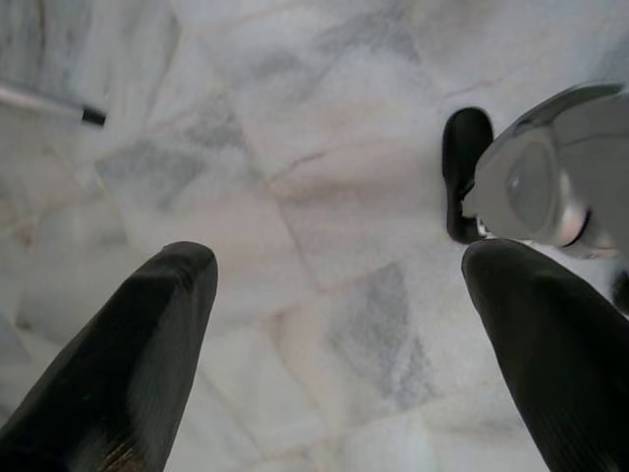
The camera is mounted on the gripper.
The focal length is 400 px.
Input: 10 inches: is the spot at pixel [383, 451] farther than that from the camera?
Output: yes
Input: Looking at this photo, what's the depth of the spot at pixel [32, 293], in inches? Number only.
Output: 31.1
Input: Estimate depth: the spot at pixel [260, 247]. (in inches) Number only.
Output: 25.3
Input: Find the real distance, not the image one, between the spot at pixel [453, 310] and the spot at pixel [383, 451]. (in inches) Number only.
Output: 11.2
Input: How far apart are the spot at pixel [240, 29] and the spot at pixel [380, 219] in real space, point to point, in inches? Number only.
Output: 13.6
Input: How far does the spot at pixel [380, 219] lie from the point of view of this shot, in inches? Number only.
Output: 23.8
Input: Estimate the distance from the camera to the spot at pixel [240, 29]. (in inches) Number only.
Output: 22.7
